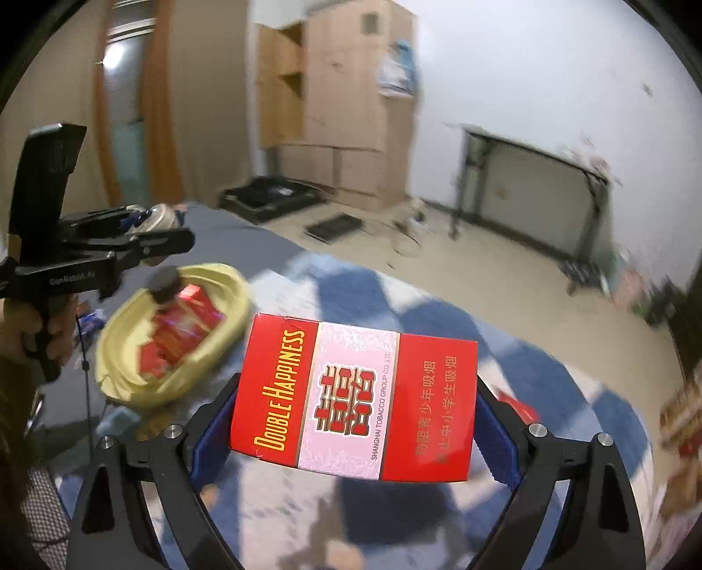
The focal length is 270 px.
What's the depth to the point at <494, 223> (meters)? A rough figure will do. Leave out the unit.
1.81
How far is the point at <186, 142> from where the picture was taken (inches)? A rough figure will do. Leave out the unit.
64
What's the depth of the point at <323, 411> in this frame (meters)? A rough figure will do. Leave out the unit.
0.09
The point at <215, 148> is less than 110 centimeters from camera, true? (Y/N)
N.
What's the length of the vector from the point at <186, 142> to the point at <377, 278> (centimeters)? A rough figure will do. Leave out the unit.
216
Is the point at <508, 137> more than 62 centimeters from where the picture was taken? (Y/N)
Y.
